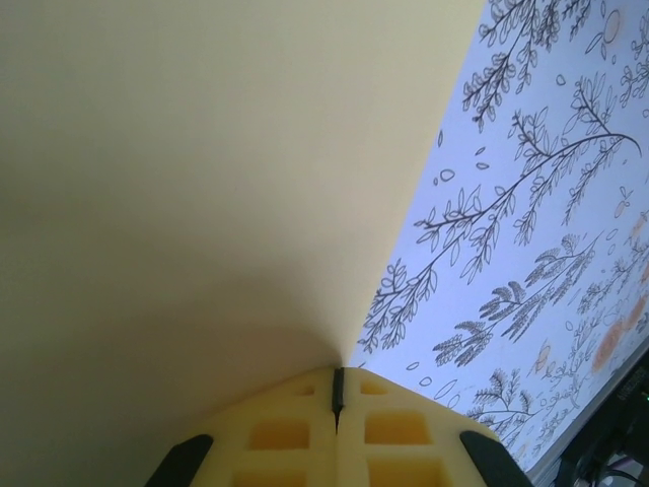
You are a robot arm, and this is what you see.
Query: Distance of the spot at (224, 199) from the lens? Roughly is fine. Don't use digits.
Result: Six centimetres.
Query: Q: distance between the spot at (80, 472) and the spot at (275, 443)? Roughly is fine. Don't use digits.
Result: Three centimetres.
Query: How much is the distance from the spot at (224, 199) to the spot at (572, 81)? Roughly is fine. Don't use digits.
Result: Eleven centimetres.
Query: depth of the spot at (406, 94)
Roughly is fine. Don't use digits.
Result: Eight centimetres.
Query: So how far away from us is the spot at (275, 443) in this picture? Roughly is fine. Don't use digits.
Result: Seven centimetres.
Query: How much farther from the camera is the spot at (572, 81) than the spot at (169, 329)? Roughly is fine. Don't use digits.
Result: Five centimetres.
